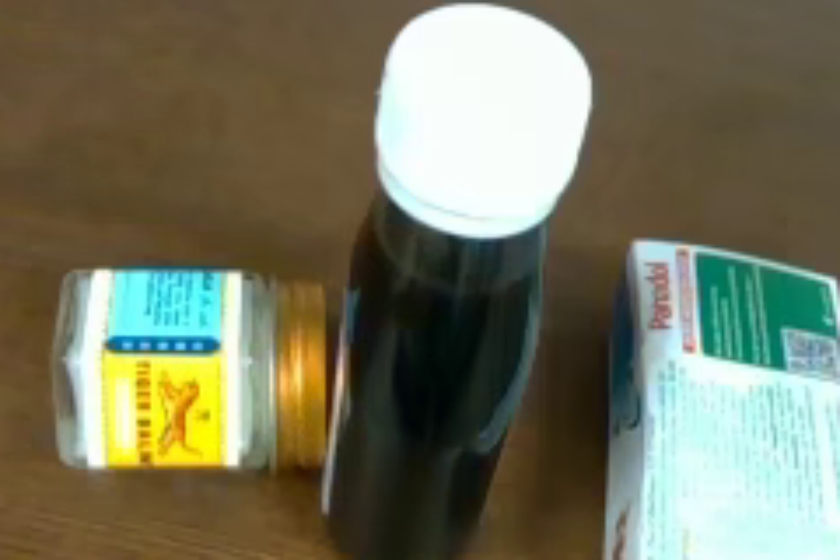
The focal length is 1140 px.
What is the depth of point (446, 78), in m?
0.16
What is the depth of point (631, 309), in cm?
26.0
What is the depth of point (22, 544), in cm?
22.4
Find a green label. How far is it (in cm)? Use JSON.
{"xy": [771, 327], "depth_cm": 25.6}
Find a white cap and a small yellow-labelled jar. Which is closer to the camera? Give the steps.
White cap: pixel (484, 96), depth: about 16.0 cm
Small yellow-labelled jar: pixel (187, 344), depth: about 21.1 cm
Comparison: 16.0 < 21.1
Closer: white cap
